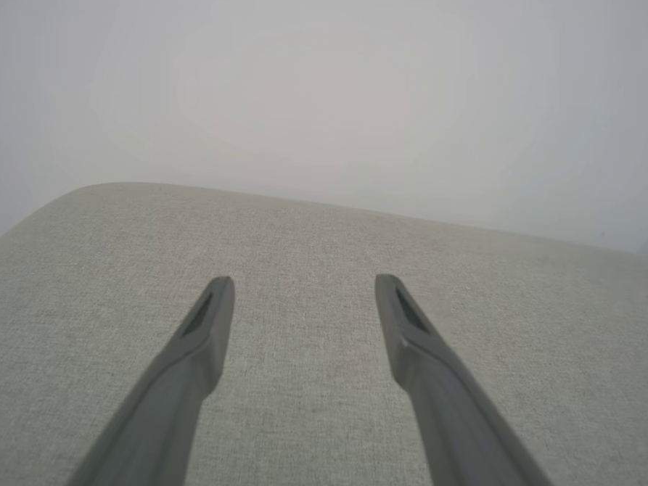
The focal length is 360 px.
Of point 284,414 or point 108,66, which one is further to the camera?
point 108,66

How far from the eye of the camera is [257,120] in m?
0.56

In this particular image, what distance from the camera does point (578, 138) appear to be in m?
0.60

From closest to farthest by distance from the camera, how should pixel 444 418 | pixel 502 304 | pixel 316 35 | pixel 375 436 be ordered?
1. pixel 444 418
2. pixel 375 436
3. pixel 502 304
4. pixel 316 35

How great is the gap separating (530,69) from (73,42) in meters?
0.69

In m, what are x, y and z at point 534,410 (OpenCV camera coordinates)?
(0.136, 0.109, 0.236)

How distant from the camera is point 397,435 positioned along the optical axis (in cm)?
21.4

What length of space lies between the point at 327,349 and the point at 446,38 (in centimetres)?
48.4

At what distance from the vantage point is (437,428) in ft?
0.23

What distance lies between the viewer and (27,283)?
0.882 feet

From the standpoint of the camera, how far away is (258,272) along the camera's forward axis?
318 millimetres

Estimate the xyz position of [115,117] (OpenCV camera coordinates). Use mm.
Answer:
(-340, -204, 552)

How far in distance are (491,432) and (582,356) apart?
0.27m

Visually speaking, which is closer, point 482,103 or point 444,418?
point 444,418

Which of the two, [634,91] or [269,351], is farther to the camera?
[634,91]

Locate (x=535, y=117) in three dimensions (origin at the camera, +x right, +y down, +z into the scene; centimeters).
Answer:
(34.7, -20.7, 58.0)

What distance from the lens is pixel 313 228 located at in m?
0.39

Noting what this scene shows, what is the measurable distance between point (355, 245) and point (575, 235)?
581 mm

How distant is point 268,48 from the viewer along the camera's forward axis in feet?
1.66

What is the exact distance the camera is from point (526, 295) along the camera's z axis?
329mm

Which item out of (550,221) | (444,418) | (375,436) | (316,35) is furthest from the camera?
(550,221)

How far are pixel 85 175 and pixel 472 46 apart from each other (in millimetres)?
672

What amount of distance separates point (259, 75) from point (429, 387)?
54.8 cm
